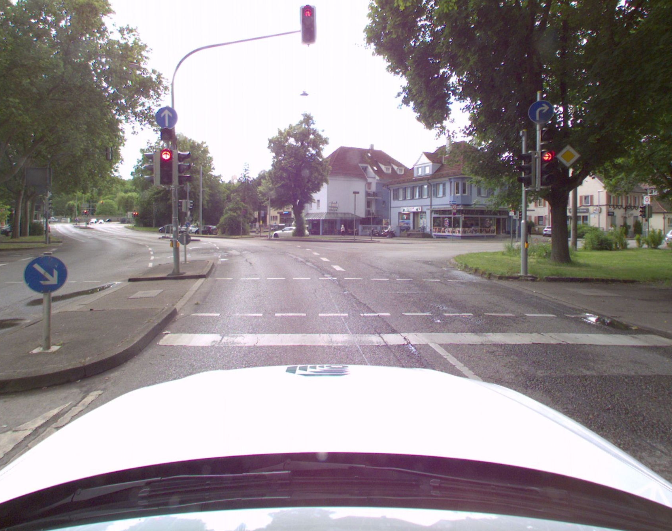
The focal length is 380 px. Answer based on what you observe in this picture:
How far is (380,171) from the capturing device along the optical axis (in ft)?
200

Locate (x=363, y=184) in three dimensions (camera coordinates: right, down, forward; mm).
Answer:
(4045, -12313, 57741)

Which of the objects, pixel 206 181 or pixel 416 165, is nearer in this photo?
pixel 416 165

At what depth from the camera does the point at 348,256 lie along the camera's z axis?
1764 cm

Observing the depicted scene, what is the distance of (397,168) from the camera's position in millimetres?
62539

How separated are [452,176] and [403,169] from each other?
20.3 meters

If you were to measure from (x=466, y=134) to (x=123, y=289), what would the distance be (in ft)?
47.5

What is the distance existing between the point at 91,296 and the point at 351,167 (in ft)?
176

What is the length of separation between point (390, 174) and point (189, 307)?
57916mm

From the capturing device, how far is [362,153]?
62969 millimetres

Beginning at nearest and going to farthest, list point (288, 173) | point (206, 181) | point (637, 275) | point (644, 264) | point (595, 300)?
point (595, 300) < point (637, 275) < point (644, 264) < point (288, 173) < point (206, 181)

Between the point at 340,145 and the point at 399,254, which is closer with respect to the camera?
the point at 399,254

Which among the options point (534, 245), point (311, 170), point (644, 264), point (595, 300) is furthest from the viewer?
point (311, 170)

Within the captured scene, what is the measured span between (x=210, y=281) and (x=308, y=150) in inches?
1122

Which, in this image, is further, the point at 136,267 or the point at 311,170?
the point at 311,170

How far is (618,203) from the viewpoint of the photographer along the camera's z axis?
172ft

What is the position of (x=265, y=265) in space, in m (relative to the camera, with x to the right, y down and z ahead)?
(-2.50, -0.02, 13.31)

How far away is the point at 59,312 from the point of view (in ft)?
20.1

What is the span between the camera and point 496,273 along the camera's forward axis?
1116 centimetres

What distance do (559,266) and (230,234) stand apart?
35346 mm

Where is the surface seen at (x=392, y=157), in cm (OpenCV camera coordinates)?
(959, -1856, 6557)

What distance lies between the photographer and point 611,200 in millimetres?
51352

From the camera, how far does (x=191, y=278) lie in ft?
33.6
